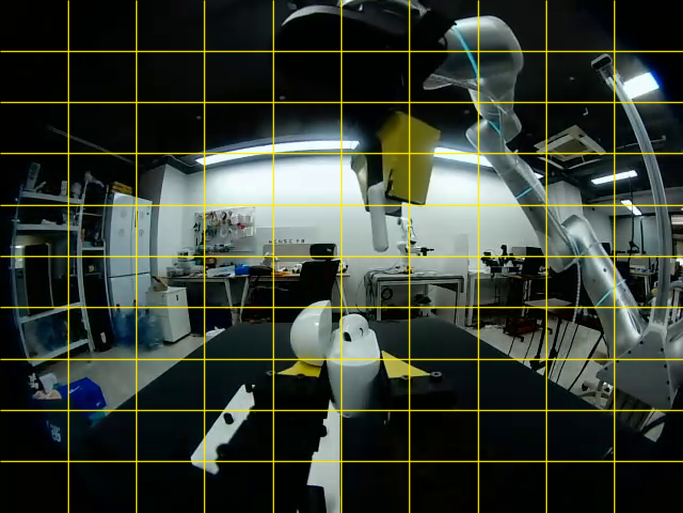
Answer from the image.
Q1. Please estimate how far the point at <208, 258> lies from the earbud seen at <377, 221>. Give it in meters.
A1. 3.63 meters

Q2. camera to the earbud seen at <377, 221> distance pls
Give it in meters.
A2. 0.10 meters

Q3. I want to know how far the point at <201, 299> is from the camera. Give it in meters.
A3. 2.82 meters

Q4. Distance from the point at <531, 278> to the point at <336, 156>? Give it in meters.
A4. 3.12 meters

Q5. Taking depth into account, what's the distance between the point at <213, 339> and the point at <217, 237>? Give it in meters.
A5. 3.12 meters

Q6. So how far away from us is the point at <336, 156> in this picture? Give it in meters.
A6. 3.09 meters

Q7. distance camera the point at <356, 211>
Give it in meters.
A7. 3.11 meters

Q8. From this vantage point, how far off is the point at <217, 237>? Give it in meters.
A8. 2.96 meters

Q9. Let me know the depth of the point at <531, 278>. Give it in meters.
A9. 2.02 meters

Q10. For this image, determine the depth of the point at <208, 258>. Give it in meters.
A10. 2.91 meters

